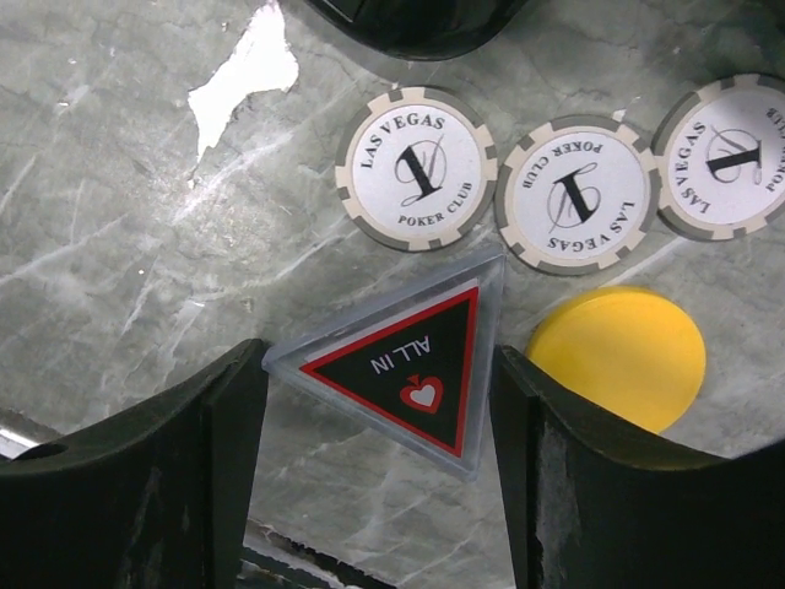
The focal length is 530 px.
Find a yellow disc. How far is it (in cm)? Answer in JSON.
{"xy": [618, 342], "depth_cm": 14.3}
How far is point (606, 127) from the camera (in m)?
0.127
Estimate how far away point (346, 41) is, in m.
0.123
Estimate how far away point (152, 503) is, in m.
0.078
